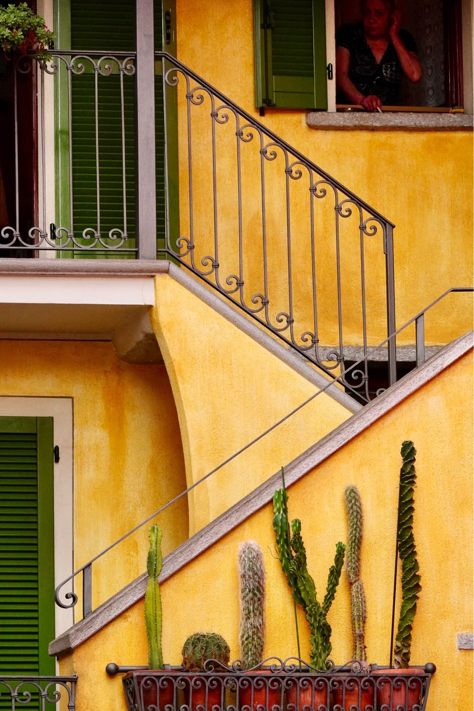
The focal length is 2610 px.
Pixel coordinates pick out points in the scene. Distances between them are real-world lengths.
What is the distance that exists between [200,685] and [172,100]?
617 cm

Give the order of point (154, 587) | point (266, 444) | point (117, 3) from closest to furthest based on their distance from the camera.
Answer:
point (154, 587), point (266, 444), point (117, 3)

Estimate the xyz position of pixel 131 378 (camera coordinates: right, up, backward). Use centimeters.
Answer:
(-67, -14, -1650)

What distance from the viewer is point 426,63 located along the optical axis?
19.3m

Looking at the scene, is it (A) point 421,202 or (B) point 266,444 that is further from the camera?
(A) point 421,202

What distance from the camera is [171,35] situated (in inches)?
688

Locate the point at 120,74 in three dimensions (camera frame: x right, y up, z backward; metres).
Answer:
(-0.67, 1.62, -15.09)

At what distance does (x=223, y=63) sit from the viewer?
58.4 feet

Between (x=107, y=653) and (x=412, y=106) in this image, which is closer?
(x=107, y=653)

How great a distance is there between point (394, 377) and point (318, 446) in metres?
1.84

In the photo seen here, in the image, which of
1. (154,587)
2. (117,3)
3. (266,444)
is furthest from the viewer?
(117,3)

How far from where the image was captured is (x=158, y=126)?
17.2 m

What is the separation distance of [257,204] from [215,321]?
10.5 ft

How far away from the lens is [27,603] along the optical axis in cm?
1560

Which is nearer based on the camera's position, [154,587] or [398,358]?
[154,587]

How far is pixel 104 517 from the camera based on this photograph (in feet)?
52.9

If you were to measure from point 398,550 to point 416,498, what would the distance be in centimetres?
32

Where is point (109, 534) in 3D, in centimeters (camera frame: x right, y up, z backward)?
(-79, -110, -1611)

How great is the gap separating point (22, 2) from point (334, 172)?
244cm

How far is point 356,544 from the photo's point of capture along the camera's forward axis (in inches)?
504

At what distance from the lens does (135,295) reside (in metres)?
14.6

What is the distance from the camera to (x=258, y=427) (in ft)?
48.0

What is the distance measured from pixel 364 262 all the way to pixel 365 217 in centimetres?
42
